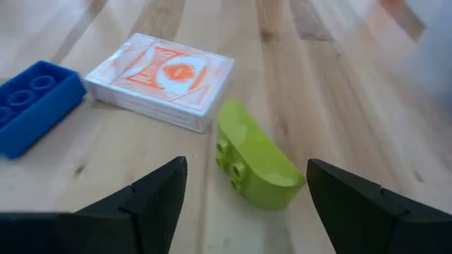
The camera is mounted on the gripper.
Which of the two, the lime-green curved brick @ (x=256, y=164) or the red-backed card pack @ (x=161, y=79), is closer to the fingers of the gripper? -> the lime-green curved brick
how much further forward from fingertips to the blue brick @ (x=32, y=105) -> 42 millimetres
You're looking through the wrist camera. How would you move to aim straight at the blue brick @ (x=32, y=105)? -> left by 132 millimetres and up by 19 millimetres
